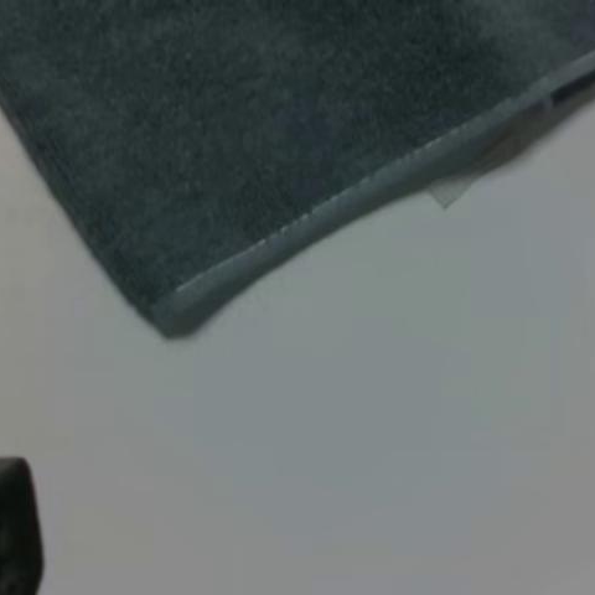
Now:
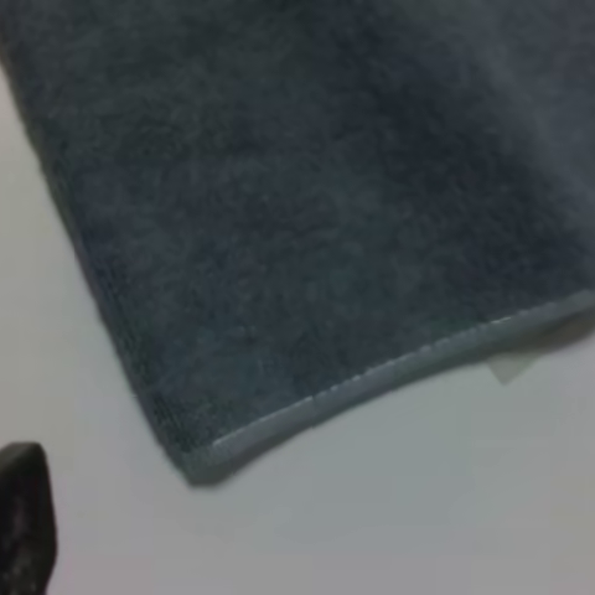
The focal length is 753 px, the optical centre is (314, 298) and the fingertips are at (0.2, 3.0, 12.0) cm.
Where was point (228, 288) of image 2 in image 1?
[168, 148]
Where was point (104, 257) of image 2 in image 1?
[42, 131]
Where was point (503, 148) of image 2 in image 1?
out of view
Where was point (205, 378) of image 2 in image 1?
[158, 233]
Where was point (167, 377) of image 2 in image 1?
[122, 235]
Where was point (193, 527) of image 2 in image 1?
[172, 374]
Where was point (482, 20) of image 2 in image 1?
out of view
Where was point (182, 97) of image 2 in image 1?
out of view
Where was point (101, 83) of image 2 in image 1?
out of view
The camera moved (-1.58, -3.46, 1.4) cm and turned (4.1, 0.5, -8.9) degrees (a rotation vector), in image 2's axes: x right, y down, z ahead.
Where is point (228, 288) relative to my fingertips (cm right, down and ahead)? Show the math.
Match in image 1: (168, 148)
Lens distortion: small
With the camera's turn undone = (168, 148) rotated by (-4.1, -0.5, 8.9) degrees = (184, 182)
Shift in y = 182 − 288 = -106 px
Pixels from centre = 182 − 298 = -116 px
Depth = (focal length × move down − pixels from centre × move ahead) ÷ shift = (753 × (-3.46) − (-116) × 1.4) ÷ (-106) = (-2605.38 − (-162.4)) ÷ (-106) = -2442.98 ÷ (-106) = 23.0 cm
Right of the camera = (x − centre x) × depth ÷ focal length = (228 − 314) × 23.0 ÷ 753 = -2.6 cm
Down from the camera = (y − centre y) × depth ÷ focal length = (288 − 298) × 23.0 ÷ 753 = -0.3 cm
Offset = (right, down, depth) − fingertips = (-2.6, -0.3, 23.0) − (0.2, 3.0, 12.0) = (-2.8, -3.3, 11.0) cm
Between the fingers? no
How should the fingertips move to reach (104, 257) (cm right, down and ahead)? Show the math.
Match in image 1: (42, 131)
Lens distortion: small
With the camera's turn undone = (42, 131) rotated by (-4.1, -0.5, 8.9) degrees = (63, 146)
Shift in y = 146 − 257 = -111 px
Pixels from centre = 146 − 298 = -152 px
Depth = (focal length × move down − pixels from centre × move ahead) ÷ shift = (753 × (-3.46) − (-152) × 1.4) ÷ (-111) = (-2605.38 − (-212.8)) ÷ (-111) = -2392.58 ÷ (-111) = 21.6 cm
Right of the camera = (x − centre x) × depth ÷ focal length = (104 − 314) × 21.6 ÷ 753 = -6.0 cm
Down from the camera = (y − centre y) × depth ÷ focal length = (257 − 298) × 21.6 ÷ 753 = -1.2 cm
Offset = (right, down, depth) − fingertips = (-6.0, -1.2, 21.6) − (0.2, 3.0, 12.0) = (-6.2, -4.2, 9.6) cm
Between the fingers? no
